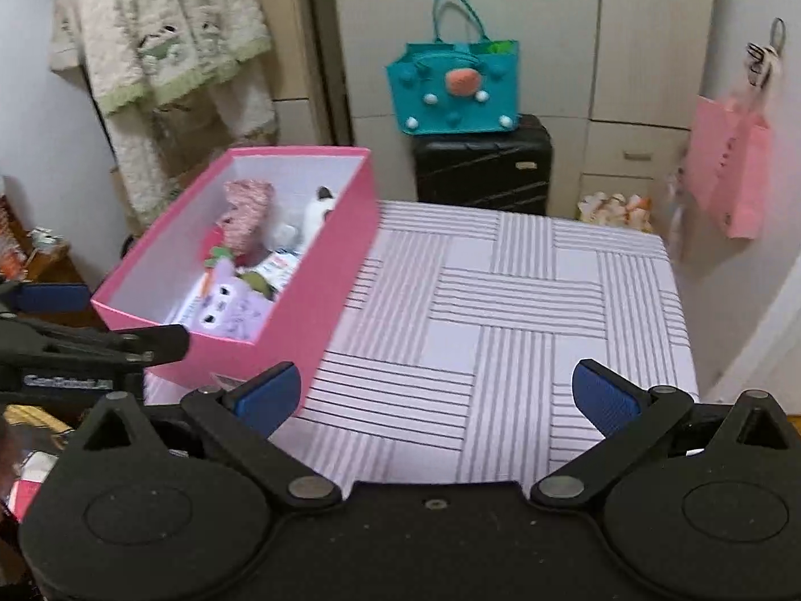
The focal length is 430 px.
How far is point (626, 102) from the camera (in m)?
1.045
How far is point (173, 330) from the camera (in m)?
0.170
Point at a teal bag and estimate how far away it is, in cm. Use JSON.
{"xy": [456, 89], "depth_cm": 87.1}
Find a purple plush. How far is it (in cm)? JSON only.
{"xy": [231, 308], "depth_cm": 35.6}
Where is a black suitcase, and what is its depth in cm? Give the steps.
Location: (484, 165)
Edge pixels: (411, 152), (551, 167)
Size in the image = √((551 - 411)² + (167 - 152)²) = 141 px
True size ≈ 34.3 cm
Distance = focal length × true size / size in the image = 430 × 34.3 / 141 = 104.6 cm
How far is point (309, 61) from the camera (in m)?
1.146
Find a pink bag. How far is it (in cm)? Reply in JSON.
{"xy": [732, 171], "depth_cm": 73.8}
